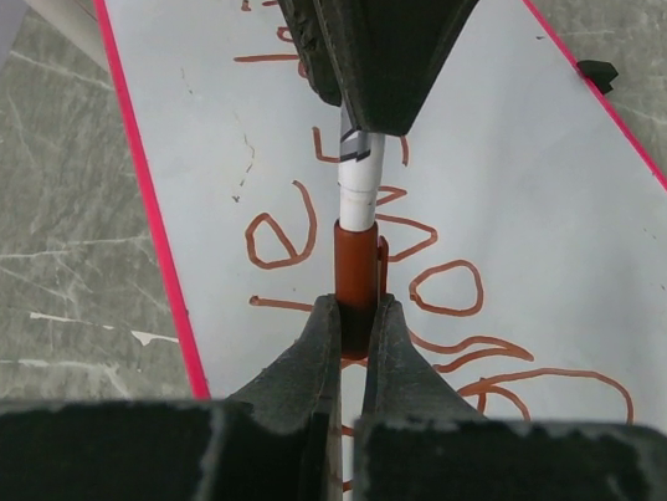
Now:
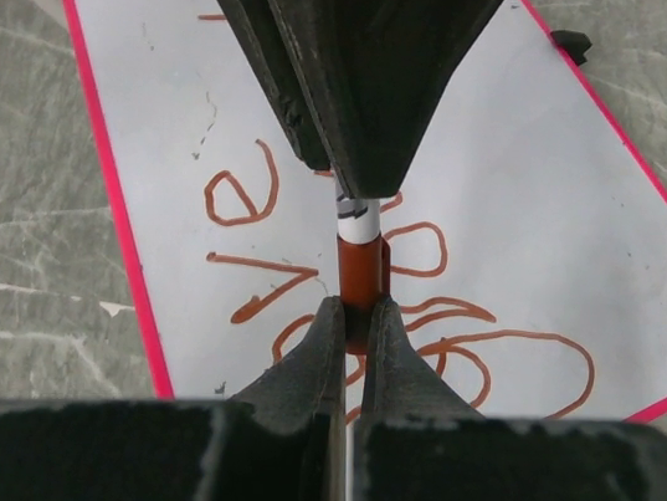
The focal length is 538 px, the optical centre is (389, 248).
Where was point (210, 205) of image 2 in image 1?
[251, 247]
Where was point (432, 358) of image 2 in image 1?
[472, 398]
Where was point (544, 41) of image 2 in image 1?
[569, 70]
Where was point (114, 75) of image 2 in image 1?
[156, 119]
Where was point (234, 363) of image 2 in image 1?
hidden
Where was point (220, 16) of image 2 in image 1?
[255, 58]
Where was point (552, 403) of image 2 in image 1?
hidden
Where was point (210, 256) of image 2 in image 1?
[253, 300]
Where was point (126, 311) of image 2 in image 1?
[157, 340]
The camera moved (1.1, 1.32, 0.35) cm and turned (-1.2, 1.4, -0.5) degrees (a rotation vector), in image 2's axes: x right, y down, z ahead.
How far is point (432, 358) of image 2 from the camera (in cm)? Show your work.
In image 1: (472, 398)
Lens distortion: small
Without the rotation = (472, 398) rotated by (1.2, -1.4, 0.5) degrees = (457, 386)
Disparity in y = 386 − 358 = 28 px
Pixels from centre = 386 − 248 = 138 px
Depth = (focal length × move down − pixels from centre × move ahead) ÷ disparity = (538 × 1.32 − 138 × 0.35) ÷ 28 = (710.16 − 48.3) ÷ 28 = 661.86 ÷ 28 = 23.6 cm
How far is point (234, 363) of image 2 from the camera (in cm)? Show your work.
In image 1: hidden, so can't triangulate
Depth by eye ≈ 20.5 cm
